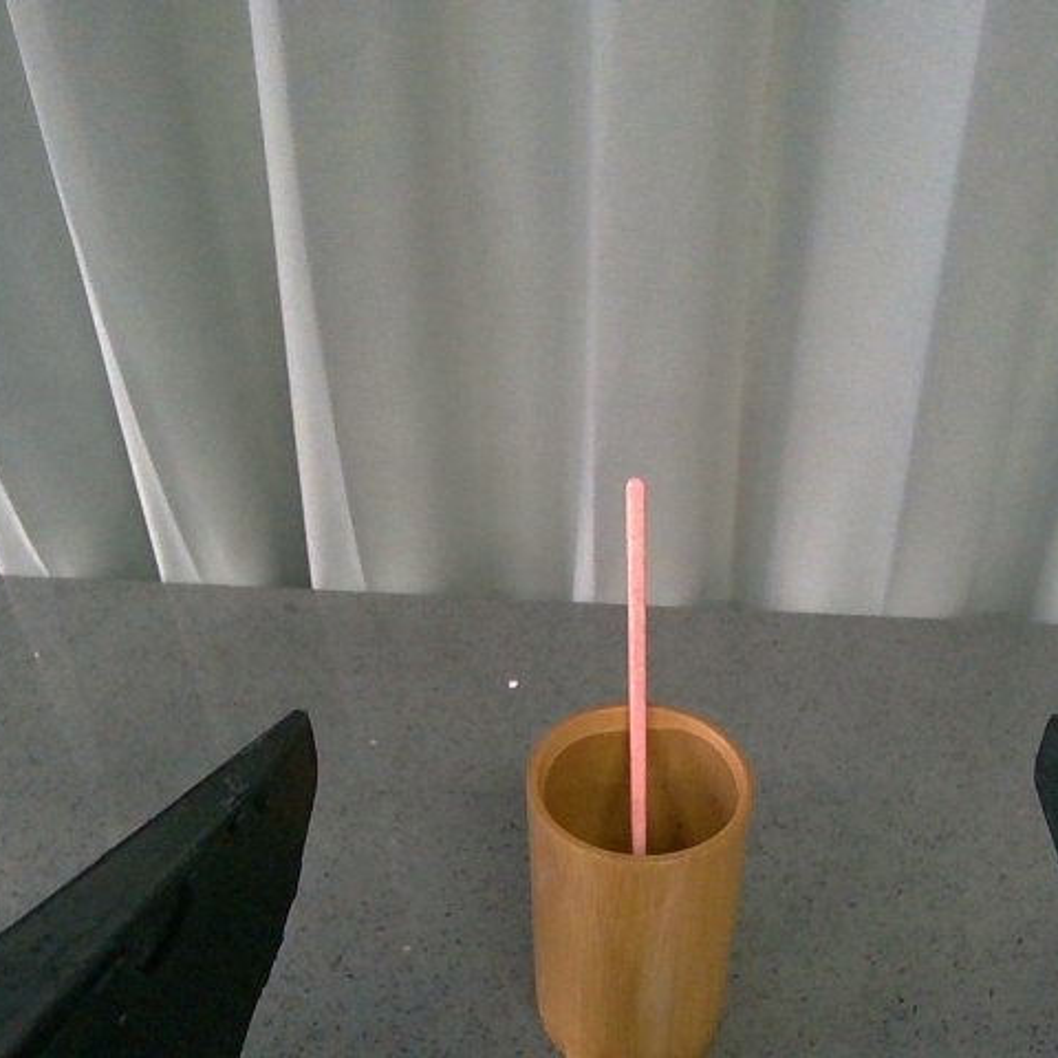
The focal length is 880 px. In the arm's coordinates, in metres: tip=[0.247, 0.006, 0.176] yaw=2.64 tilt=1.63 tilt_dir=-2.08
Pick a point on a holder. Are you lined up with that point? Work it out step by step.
Holder: pixel (635, 929)
Where the gripper would land if lowered straight down: below the picture
Error right in the picture ≈ 0.004 m
Error up in the picture ≈ 0.128 m
Picture right, in the arm's axes = (cos(yaw), sin(yaw)) = (cos(2.64), sin(2.64)) = (-0.877, 0.481)
Picture up, in the arm's axes = (-sin(yaw), cos(yaw)) = (-0.481, -0.877)
Move = error right × picture right + error up × picture up = 0.004 × (-0.877, 0.481) + 0.128 × (-0.481, -0.877) = (-0.065, -0.110) m
New position = tip + move = (0.247, 0.006) + (-0.065, -0.110) = (0.182, -0.104) m
Distance to move = √((-0.065)² + (-0.110)²) = 0.128 m
Lined up (within 0.02 m)? 0.128 ≥ 0.02, so no
